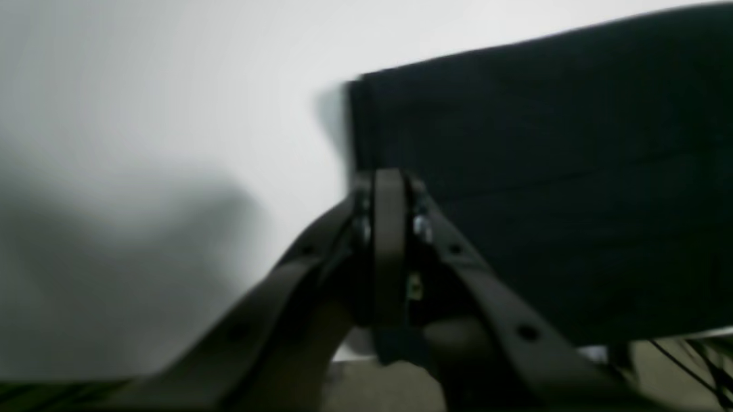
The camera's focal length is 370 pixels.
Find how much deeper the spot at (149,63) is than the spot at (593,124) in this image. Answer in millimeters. 65 millimetres, approximately.
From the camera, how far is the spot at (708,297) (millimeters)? Roughly 178 millimetres.
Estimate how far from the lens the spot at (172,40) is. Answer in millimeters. It's 250 millimetres away.
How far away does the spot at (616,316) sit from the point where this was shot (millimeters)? Maybe 189 millimetres.
